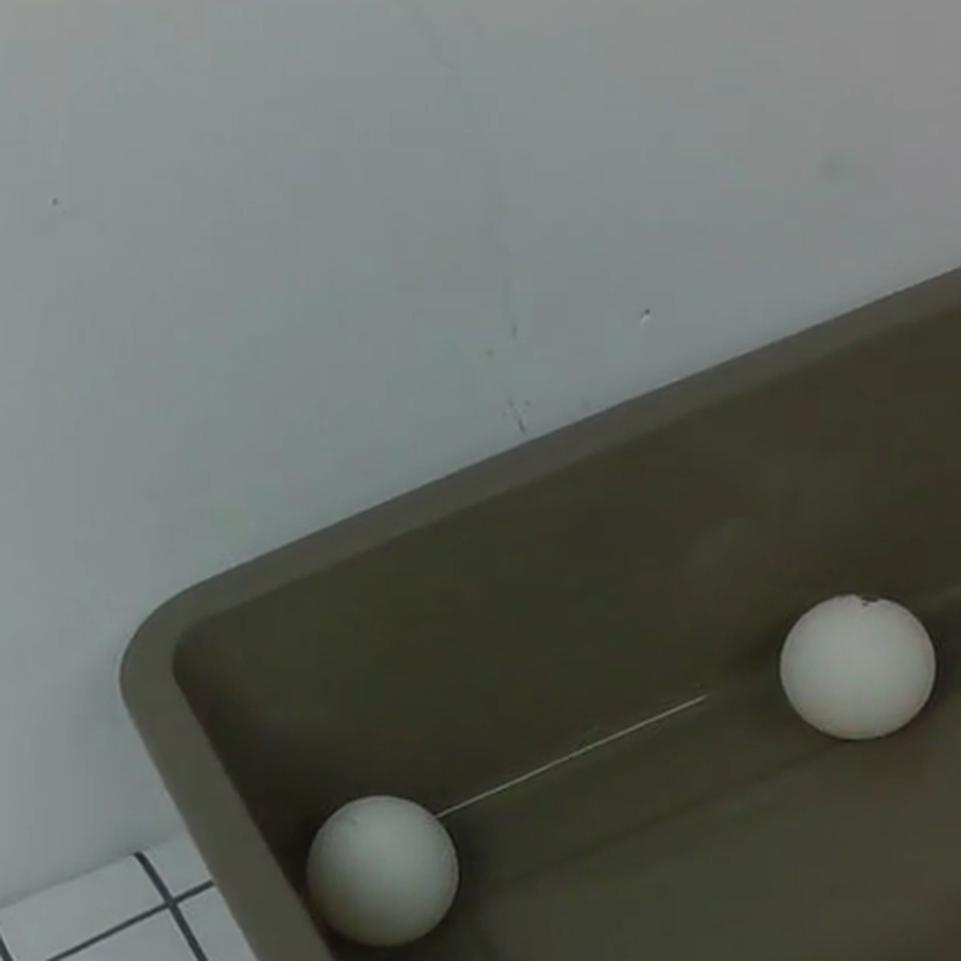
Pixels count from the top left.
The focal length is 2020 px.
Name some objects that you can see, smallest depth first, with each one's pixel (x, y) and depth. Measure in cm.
1. white ball: [381, 870], 52.6 cm
2. white ball: [852, 666], 54.9 cm

